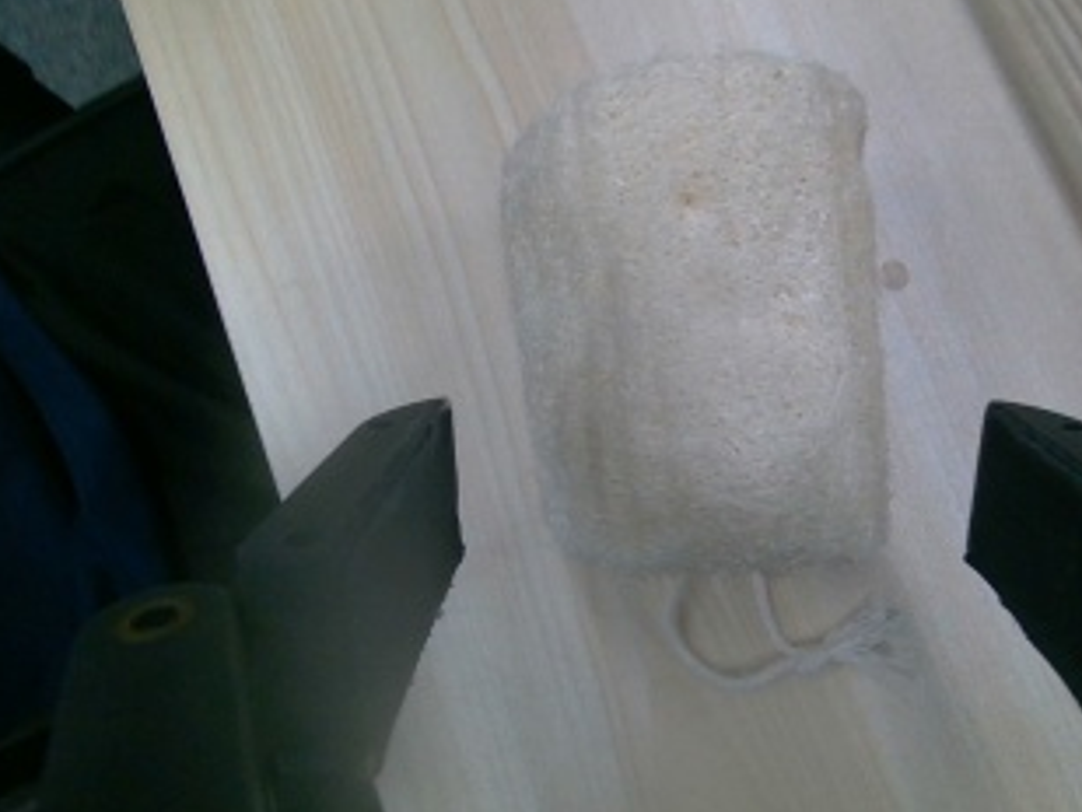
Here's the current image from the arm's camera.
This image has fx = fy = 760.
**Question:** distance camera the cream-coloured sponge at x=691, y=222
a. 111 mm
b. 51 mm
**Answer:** a. 111 mm

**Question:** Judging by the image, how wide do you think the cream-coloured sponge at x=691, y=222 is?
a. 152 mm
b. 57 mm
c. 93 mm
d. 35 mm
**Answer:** b. 57 mm

